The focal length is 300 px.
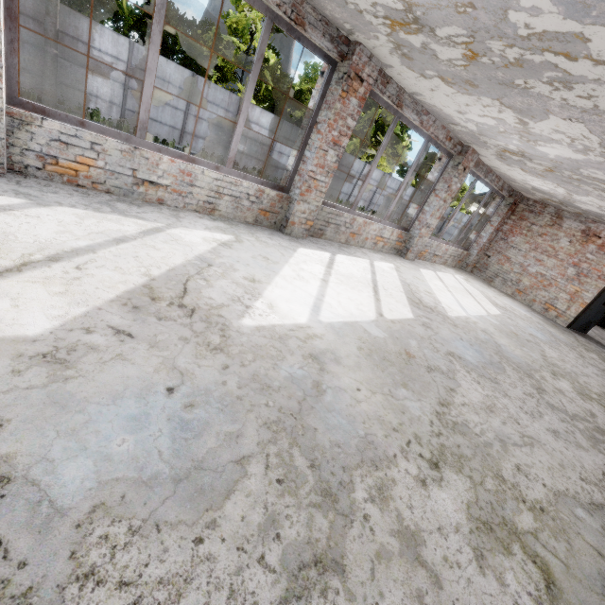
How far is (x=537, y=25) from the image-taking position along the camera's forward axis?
103 inches

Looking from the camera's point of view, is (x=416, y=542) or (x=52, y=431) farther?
(x=416, y=542)

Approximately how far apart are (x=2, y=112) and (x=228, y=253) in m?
2.60

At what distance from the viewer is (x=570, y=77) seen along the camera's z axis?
3109 millimetres

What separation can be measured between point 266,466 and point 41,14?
19044mm

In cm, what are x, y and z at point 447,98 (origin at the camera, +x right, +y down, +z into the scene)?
(251, -352, 523)

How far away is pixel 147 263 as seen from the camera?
9.92 ft

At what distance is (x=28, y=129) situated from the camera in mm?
3373

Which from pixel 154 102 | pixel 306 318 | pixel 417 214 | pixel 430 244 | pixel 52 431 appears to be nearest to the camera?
pixel 52 431

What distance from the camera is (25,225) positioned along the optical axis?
2740 millimetres

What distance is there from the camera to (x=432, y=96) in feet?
18.0

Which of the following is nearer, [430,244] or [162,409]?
[162,409]

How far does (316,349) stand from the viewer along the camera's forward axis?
9.57ft

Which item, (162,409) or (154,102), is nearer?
(162,409)

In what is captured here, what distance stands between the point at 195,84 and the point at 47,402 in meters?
19.5

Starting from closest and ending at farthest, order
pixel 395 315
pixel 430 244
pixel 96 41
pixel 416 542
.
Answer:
pixel 416 542
pixel 395 315
pixel 430 244
pixel 96 41

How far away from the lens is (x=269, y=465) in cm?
171

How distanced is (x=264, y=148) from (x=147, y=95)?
17.9 meters

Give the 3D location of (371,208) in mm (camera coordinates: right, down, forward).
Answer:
(6697, -9066, 29156)

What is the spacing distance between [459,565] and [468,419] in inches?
59.8

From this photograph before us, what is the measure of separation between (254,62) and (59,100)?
577 inches

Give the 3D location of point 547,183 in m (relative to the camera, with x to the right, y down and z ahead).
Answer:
(6.29, -3.04, 7.75)

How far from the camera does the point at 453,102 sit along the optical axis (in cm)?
528
